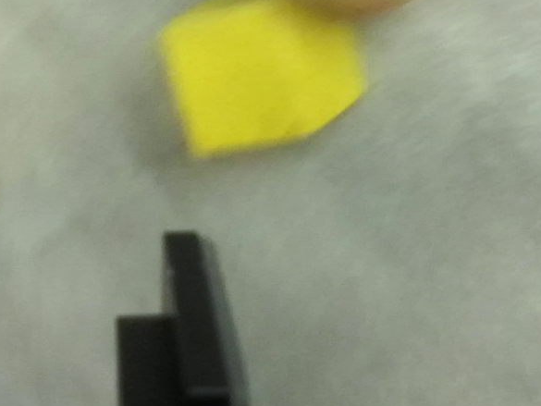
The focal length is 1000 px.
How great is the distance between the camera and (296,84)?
284 millimetres

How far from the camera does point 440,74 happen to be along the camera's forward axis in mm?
299

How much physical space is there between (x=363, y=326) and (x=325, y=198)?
1.95 inches

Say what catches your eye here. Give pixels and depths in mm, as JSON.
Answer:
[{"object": "table", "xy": [528, 96], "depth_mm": 294}]

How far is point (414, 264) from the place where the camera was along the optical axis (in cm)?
33.1

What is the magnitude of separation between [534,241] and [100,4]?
6.12 inches

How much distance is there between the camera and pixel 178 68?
0.966 feet

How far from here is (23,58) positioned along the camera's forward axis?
0.35m

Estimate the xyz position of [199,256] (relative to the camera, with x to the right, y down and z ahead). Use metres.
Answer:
(-0.010, 0.007, 0.137)

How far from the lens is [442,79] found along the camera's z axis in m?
0.30

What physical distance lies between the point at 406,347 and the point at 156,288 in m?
0.09

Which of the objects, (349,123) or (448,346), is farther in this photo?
(448,346)

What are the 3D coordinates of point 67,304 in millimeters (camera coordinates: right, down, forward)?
(-82, 41, 394)

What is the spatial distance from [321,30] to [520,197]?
0.08 metres

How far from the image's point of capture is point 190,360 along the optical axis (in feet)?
0.38

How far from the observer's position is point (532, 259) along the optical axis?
31.6 centimetres

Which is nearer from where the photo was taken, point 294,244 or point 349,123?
point 349,123
